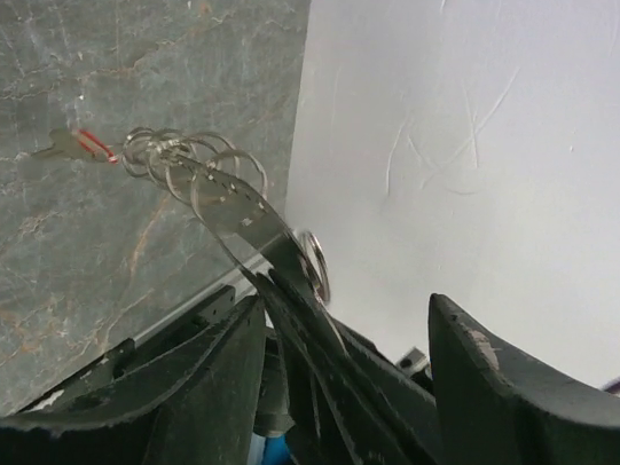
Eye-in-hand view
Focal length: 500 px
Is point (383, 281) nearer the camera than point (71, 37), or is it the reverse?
Point (71, 37).
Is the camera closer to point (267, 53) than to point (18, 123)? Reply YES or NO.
NO.
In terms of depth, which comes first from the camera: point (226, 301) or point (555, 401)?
Point (555, 401), it seems.
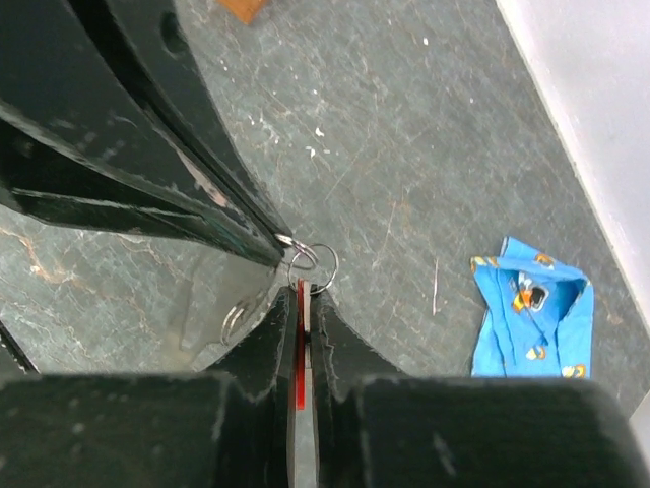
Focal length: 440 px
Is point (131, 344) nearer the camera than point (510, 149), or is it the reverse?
Point (131, 344).
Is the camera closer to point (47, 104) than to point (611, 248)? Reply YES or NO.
YES.
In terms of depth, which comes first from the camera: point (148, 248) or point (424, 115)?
Point (148, 248), it seems.
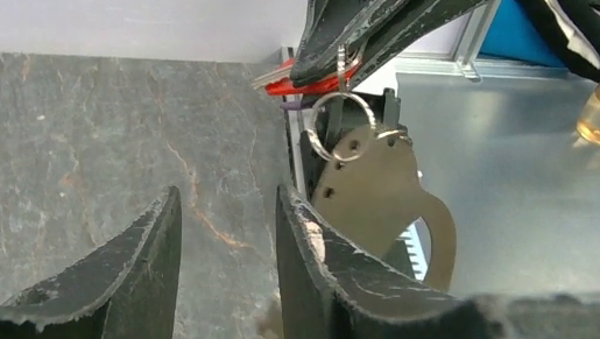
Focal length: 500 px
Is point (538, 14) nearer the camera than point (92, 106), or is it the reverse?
Point (92, 106).
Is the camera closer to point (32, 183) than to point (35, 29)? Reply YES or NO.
YES.
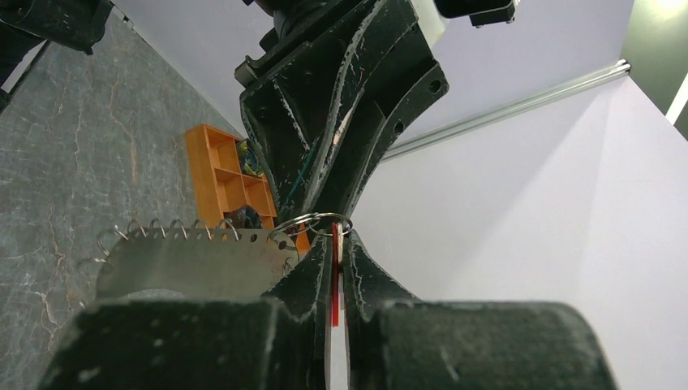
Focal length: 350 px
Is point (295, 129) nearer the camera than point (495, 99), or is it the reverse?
Point (295, 129).
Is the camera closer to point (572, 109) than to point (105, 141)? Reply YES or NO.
NO.
